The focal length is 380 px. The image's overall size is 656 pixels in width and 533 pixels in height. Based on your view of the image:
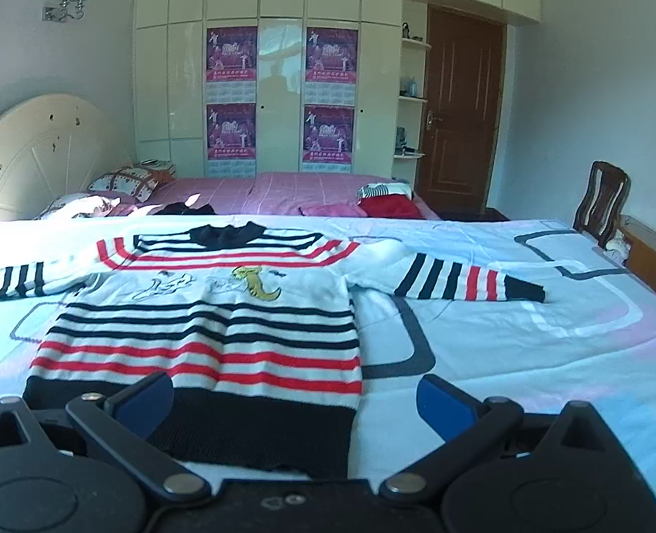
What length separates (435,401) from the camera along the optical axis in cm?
11.5

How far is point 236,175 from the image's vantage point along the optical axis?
290.0 cm

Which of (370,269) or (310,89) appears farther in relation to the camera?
(310,89)

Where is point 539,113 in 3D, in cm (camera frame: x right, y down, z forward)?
(187.7, -135.6, 275.1)

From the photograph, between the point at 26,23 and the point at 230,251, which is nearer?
the point at 230,251

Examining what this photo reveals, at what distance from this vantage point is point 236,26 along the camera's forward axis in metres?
2.36

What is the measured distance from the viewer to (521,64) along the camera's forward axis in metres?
2.88

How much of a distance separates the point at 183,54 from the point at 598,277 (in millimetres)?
2918

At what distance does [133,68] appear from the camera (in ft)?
7.81

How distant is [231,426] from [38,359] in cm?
27.1

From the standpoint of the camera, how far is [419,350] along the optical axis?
1.505 ft

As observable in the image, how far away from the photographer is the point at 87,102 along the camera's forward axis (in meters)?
1.78

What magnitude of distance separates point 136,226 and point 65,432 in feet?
2.67

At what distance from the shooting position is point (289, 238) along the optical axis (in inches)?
29.08

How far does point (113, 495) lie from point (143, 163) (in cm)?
309.0

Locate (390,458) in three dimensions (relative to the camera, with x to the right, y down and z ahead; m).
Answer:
(0.060, 0.173, 0.308)

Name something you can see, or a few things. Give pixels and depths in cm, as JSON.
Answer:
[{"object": "wooden chair", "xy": [602, 202], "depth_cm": 205.1}]

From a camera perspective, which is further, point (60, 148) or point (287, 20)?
point (287, 20)
